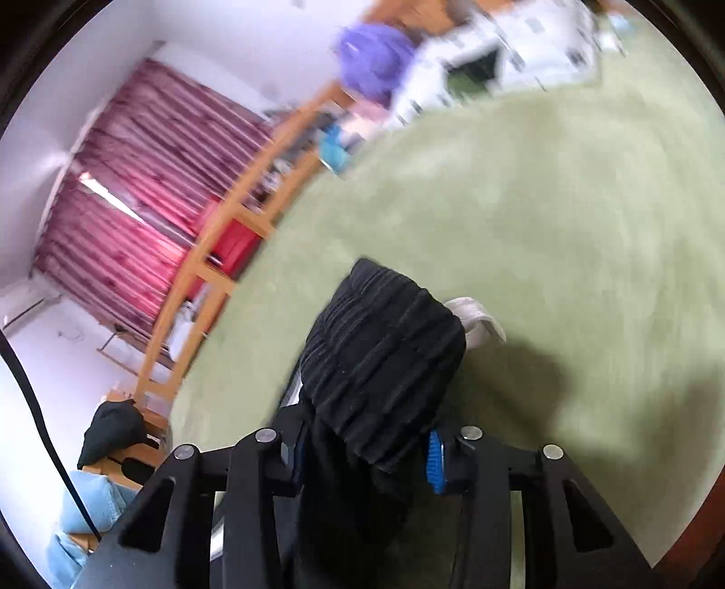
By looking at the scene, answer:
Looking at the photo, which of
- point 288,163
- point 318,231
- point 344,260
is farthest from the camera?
point 288,163

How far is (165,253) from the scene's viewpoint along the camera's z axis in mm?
1919

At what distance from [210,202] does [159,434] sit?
1718mm

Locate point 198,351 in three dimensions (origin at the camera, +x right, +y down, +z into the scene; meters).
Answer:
(-0.745, 0.185, 1.061)

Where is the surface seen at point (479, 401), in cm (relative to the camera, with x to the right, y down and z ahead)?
(7.0, 5.8, 16.1)

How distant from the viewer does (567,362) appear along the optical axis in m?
0.128

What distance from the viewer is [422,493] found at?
0.147 meters

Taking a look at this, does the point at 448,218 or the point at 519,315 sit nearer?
the point at 519,315

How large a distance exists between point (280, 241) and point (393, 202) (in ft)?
1.941

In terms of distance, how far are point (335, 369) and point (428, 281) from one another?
0.591 ft

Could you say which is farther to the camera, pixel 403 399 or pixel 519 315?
pixel 519 315

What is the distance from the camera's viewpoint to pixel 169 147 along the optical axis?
161.5 cm

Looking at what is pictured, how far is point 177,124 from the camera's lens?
157.0 cm

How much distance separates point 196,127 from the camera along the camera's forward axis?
167.5 cm

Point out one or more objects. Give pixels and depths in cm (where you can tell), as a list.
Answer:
- purple plush (372, 59)
- blanket (543, 226): 18.1 cm

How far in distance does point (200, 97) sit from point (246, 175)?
5.861 ft

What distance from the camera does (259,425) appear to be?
1.220ft

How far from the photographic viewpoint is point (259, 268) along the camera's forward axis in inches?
35.68
